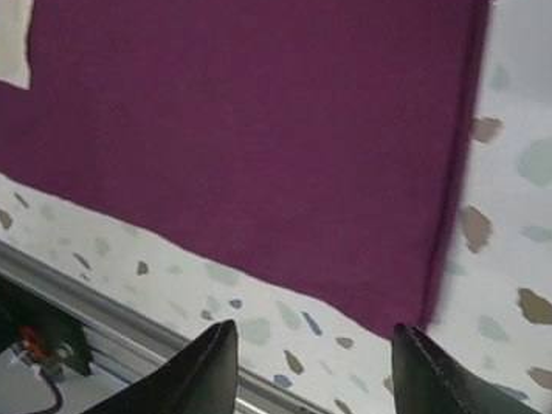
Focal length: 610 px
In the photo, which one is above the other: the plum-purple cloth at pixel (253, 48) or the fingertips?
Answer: the plum-purple cloth at pixel (253, 48)
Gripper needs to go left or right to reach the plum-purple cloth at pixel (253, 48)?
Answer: left
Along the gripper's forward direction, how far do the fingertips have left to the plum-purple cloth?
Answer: approx. 12.7 centimeters
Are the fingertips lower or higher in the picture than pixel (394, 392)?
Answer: higher
